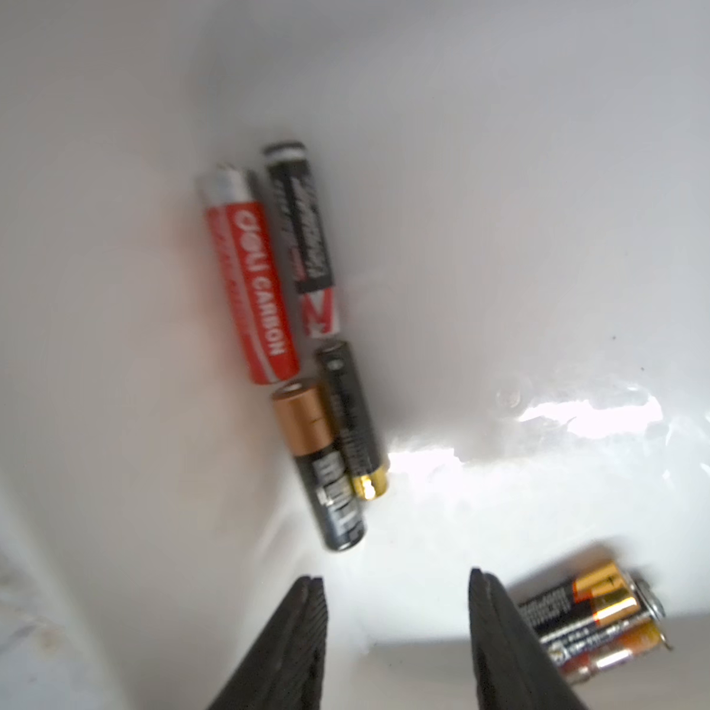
the black-and-gold battery located at (297, 400) major axis length - 4.7cm
true distance the black-and-gold battery located at (297, 400) to the red battery located at (234, 210) - 4.3cm
the red battery located at (234, 210) width across - 1.2cm
width across the black-and-gold battery located at (297, 400) - 1.2cm
